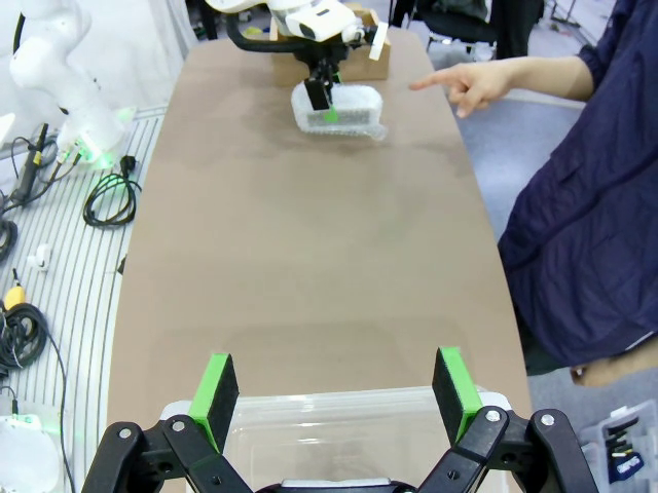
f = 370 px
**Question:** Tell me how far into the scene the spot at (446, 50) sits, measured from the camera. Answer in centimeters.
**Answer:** 235.5

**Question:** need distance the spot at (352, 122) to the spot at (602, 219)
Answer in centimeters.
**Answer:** 44.2

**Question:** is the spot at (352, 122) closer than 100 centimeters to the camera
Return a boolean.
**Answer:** true

